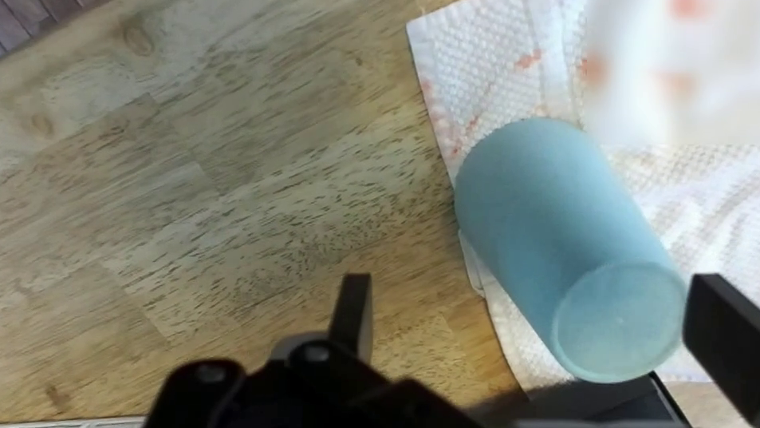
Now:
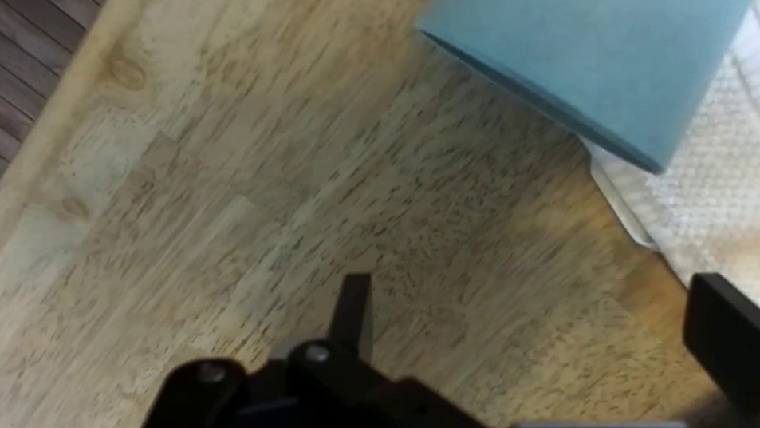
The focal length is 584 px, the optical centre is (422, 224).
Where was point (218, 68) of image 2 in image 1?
[218, 65]
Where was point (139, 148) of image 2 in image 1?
[123, 99]
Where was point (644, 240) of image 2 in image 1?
[477, 288]
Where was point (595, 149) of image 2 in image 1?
[466, 217]
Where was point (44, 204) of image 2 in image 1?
[13, 112]
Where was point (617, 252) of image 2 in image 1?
[457, 288]
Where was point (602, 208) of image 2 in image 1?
[457, 256]
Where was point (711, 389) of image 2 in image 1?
[486, 395]
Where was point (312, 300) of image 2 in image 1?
[222, 258]
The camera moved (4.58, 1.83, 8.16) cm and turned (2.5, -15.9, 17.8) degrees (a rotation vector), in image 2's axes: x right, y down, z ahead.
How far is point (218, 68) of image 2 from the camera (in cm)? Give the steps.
Same point in image 1: (218, 65)
Lens distortion: small
Without the rotation = (218, 65) rotated by (-2.5, 15.9, -17.8) degrees = (355, 142)
Parallax in x = 355 − 218 = 137 px
Pixels from centre = 355 − 422 = -67 px
Depth = (focal length × move right − pixels from centre × move ahead) / parallax = (584 × 4.58 − (-67) × 8.16) / 137 = (2674.72 − (-546.72)) / 137 = 3221.44 / 137 = 23.5 cm
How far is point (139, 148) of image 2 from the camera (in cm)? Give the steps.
Same point in image 1: (123, 99)
Lens distortion: small
Without the rotation = (123, 99) rotated by (-2.5, 15.9, -17.8) degrees = (288, 200)
Parallax in x = 288 − 139 = 149 px
Pixels from centre = 288 − 422 = -134 px
Depth = (focal length × move right − pixels from centre × move ahead) / parallax = (584 × 4.58 − (-134) × 8.16) / 149 = (2674.72 − (-1093.44)) / 149 = 3768.16 / 149 = 25.3 cm
